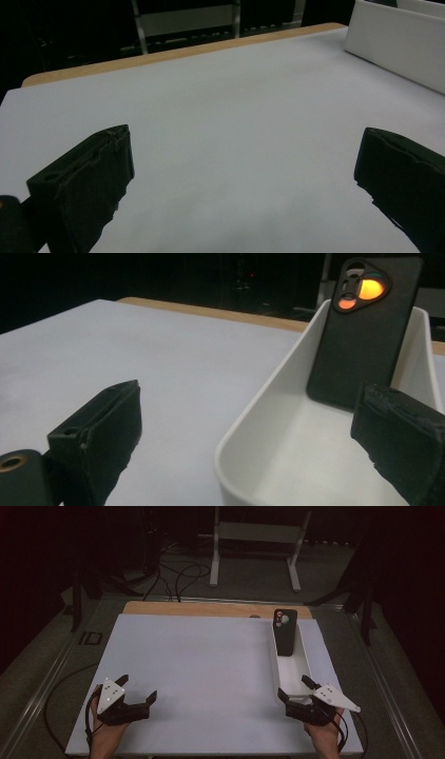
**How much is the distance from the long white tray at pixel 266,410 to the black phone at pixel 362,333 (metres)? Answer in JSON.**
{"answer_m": 0.165}

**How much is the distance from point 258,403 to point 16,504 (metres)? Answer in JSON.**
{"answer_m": 0.127}

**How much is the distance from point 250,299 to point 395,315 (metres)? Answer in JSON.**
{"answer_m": 1.832}

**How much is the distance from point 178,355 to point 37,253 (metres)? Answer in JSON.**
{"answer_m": 1.032}

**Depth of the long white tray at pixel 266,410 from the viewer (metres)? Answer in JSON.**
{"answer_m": 0.175}

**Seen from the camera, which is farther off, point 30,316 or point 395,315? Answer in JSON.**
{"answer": "point 30,316"}

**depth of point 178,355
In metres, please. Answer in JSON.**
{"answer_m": 0.393}

